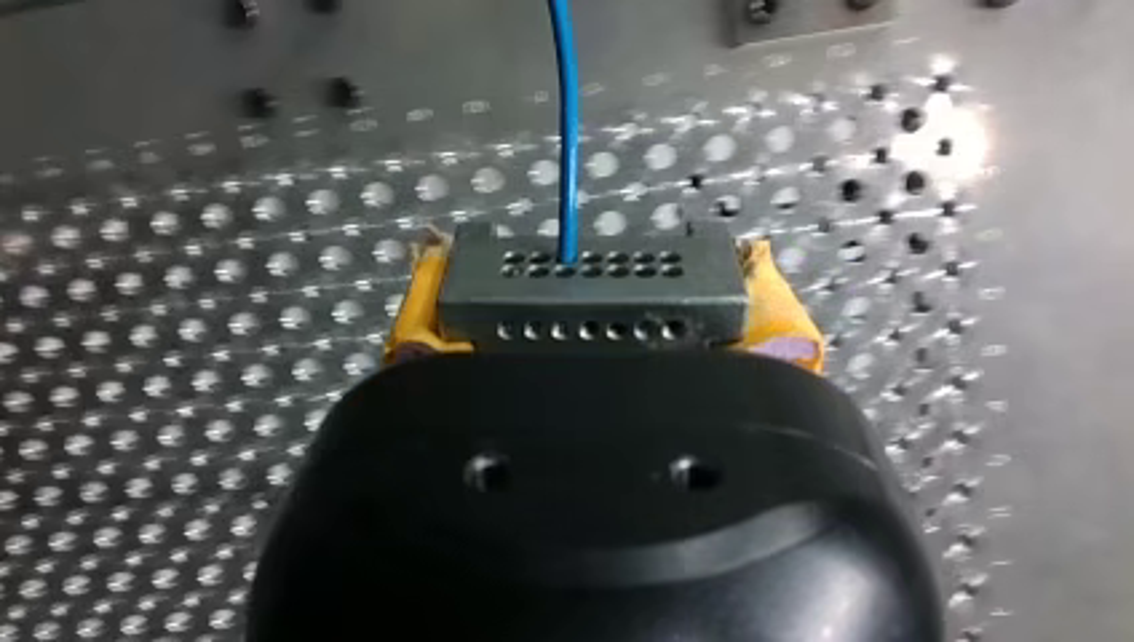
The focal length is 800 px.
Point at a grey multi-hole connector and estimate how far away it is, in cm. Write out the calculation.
Pixel: (651, 292)
Endpoints: (442, 288), (744, 285)
Apparent span = sqrt((744 - 442)^2 + (288 - 285)^2) = 302 px
True span: about 4.3 cm
Distance from the camera = focal length * true span / apparent span = 800 * 4.3 / 302 = 11.4 cm
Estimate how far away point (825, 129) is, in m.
0.26
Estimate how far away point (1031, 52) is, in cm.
25.1
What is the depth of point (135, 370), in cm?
30.8
